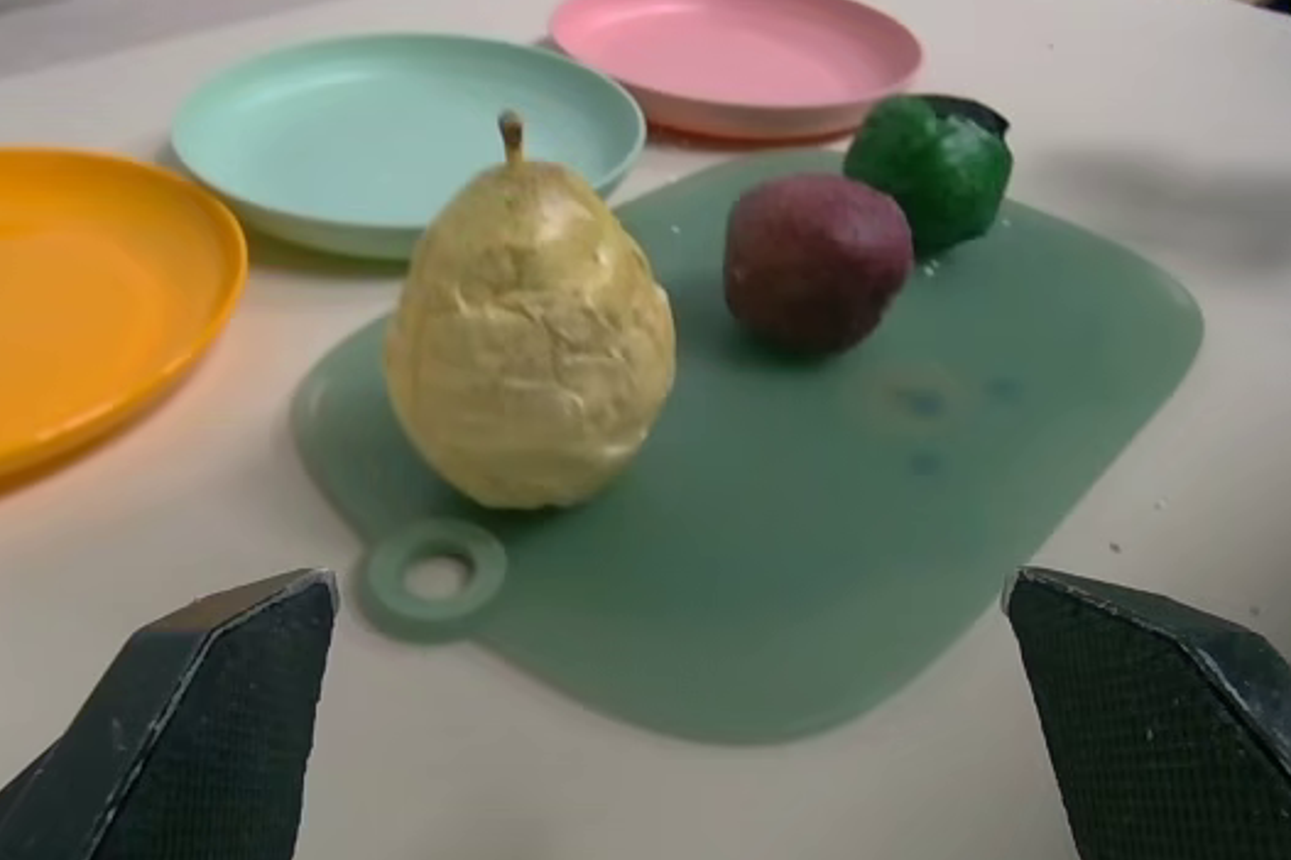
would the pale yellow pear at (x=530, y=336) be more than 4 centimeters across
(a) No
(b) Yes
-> b
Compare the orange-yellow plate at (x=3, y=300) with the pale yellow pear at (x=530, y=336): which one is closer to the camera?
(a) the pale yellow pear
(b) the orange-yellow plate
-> a
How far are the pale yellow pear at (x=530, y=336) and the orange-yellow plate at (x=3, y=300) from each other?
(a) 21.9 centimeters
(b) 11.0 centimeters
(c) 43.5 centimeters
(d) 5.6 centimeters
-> a
